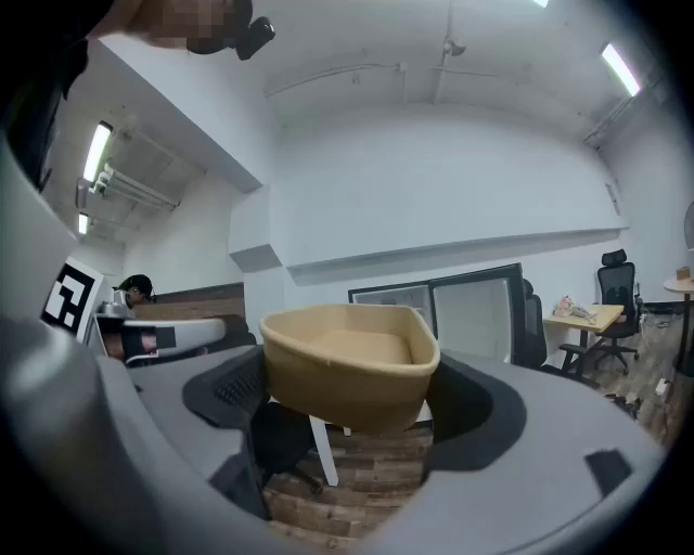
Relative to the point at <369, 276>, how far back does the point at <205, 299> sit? About 0.31 metres
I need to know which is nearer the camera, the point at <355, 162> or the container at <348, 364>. The container at <348, 364>
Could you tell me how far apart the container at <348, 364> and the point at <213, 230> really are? About 2.14 metres
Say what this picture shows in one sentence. A gripper holds a tan, open-topped container between its grey and black jaws in a white-walled room with office furniture.
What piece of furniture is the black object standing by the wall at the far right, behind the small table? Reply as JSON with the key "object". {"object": "office chair"}
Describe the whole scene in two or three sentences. A wide-angle camera looks out over a gripper whose grey and black jaws are closed around a tan, open container. Behind it is a room with white walls, a wood-look floor, bright ceiling lights, black office chairs and a light wooden-topped table with some items on it. A person in a dark cap is visible at the left, and part of another person can be seen at the top left.
